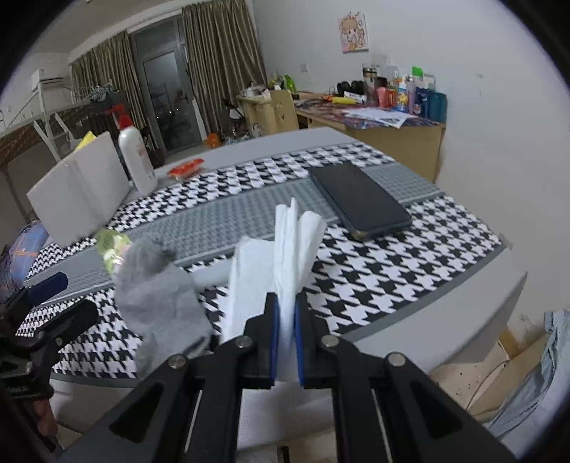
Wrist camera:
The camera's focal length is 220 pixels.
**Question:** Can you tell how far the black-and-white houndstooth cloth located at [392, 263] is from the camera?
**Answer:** 7.3in.

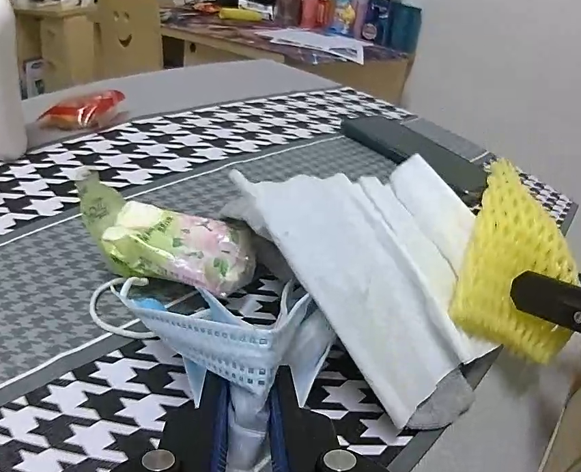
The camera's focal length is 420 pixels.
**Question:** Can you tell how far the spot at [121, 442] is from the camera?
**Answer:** 5.4in.

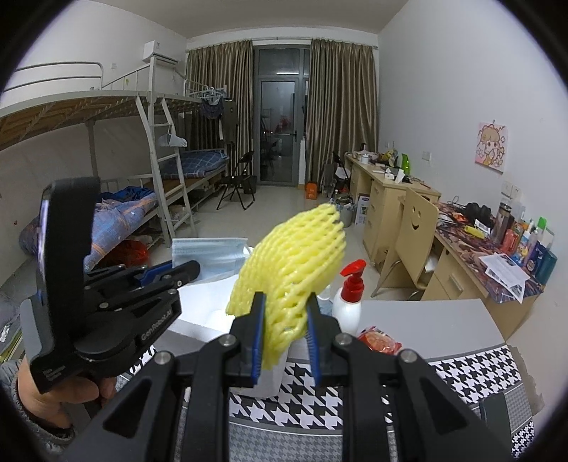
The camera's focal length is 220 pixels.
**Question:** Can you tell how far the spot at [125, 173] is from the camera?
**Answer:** 85.2in.

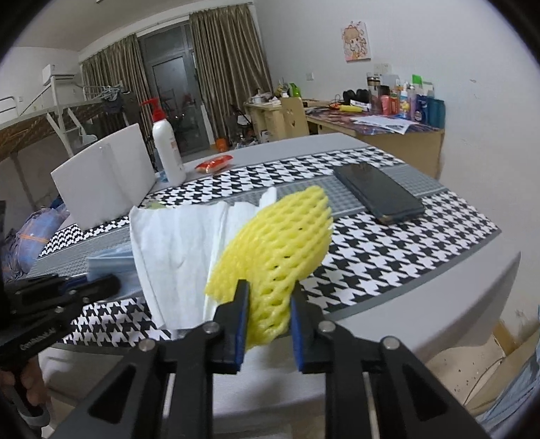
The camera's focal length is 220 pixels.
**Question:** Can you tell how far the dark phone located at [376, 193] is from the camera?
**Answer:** 10.4in.

